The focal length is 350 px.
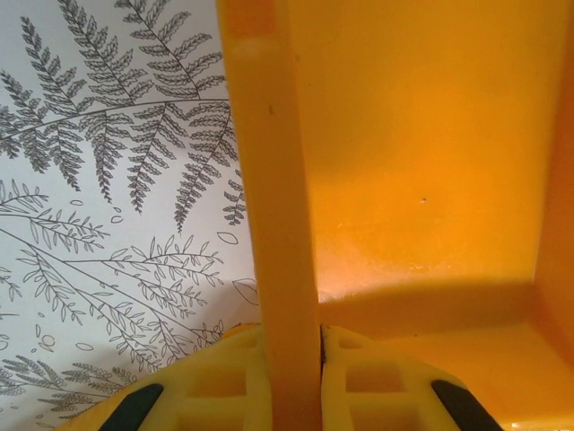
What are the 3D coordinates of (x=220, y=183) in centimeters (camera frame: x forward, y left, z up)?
(14.0, 2.8, 1.3)

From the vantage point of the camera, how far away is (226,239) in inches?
5.82

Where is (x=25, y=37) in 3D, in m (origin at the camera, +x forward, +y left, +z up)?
(0.122, 0.093, 0.063)

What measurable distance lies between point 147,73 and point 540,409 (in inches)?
7.32

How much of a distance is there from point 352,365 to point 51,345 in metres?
0.160

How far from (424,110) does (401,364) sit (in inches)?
3.69

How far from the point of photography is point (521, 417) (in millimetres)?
122

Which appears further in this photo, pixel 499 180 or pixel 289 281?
pixel 499 180

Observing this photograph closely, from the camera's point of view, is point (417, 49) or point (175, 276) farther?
point (175, 276)

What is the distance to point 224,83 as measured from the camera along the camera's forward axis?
128 millimetres

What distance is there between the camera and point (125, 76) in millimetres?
127

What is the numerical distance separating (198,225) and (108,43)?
0.074 m

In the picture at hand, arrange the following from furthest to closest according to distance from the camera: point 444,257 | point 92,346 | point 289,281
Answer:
point 92,346, point 444,257, point 289,281

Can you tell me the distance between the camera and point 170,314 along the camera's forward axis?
159 millimetres

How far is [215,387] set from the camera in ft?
0.230

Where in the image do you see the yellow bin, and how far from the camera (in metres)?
[430,162], 0.133 metres

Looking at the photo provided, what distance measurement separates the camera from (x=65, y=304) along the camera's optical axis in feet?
0.515

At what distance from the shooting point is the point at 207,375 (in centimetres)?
6.8
